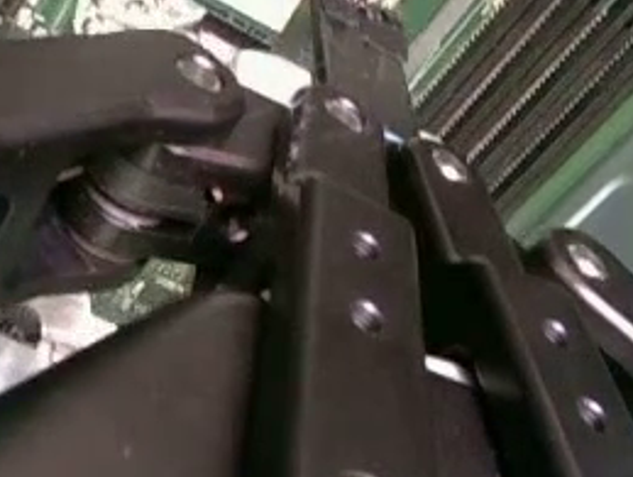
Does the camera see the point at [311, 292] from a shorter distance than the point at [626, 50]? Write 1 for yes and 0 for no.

1

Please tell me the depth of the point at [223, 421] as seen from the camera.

7.7 cm.

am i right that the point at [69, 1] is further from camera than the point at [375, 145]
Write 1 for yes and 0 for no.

1

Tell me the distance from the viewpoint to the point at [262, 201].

11.7 cm.

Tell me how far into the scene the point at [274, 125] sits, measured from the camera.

12.7 cm.

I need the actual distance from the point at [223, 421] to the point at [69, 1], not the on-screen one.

14.8 cm.

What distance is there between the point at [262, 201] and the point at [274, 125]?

1.4 cm.

